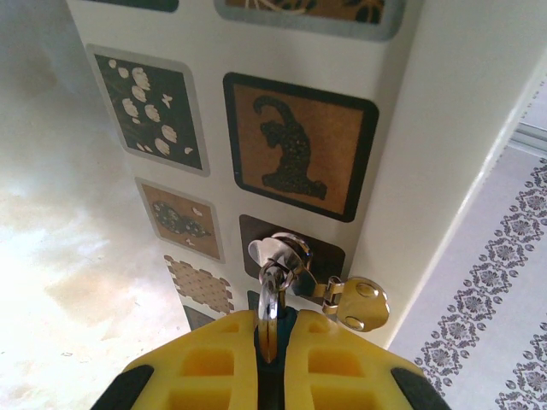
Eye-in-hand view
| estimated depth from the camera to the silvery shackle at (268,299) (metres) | 0.076 |
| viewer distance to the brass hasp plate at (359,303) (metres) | 0.082 |
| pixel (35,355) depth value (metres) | 0.162 |
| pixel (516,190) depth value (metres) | 0.677 |
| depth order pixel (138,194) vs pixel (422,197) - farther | pixel (138,194) |
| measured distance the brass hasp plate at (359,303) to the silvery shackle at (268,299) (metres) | 0.023 |
